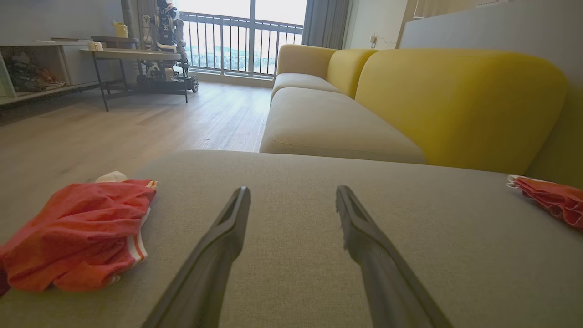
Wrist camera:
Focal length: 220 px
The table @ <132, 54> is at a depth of 1.8 meters.
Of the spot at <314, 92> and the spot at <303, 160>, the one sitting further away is the spot at <314, 92>.
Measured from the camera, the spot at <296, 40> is 3.6 meters away.
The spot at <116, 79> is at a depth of 2.4 meters.
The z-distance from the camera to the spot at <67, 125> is 1.5 meters.
